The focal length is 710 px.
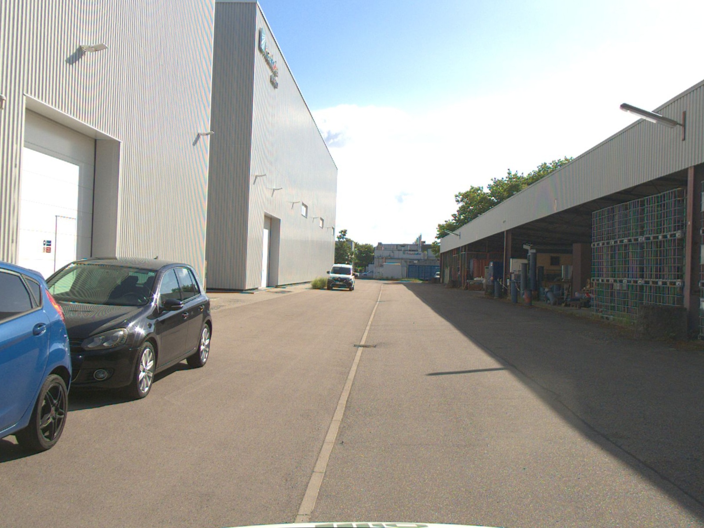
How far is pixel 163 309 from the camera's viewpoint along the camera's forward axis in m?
8.43

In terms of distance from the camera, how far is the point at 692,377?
34.0ft

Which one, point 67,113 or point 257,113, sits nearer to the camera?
point 67,113

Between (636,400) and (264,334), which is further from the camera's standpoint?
(264,334)

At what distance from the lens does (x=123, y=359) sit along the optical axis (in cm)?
741

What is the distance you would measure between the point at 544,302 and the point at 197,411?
26.4m

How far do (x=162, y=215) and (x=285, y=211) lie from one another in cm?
2716

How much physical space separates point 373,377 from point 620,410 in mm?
3818

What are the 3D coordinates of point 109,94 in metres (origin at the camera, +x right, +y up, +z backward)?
(-6.17, 4.11, -17.92)

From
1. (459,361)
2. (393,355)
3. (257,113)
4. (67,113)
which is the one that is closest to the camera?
(459,361)

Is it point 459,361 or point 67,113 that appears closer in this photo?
point 459,361

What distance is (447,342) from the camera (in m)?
15.6

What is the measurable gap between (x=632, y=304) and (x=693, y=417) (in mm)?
14200

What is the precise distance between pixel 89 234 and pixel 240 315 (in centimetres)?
473

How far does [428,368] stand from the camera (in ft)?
37.8

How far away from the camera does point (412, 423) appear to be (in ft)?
24.4

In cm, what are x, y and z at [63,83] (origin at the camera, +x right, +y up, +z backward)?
(-631, 375, -1533)

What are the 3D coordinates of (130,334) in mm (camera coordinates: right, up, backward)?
(-2433, -741, -7751)

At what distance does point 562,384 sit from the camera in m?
9.63

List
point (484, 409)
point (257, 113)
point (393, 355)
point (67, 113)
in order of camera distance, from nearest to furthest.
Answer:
point (484, 409) → point (393, 355) → point (67, 113) → point (257, 113)

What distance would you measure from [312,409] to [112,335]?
235 cm

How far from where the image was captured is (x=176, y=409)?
298 inches

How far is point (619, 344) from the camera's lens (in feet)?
50.3
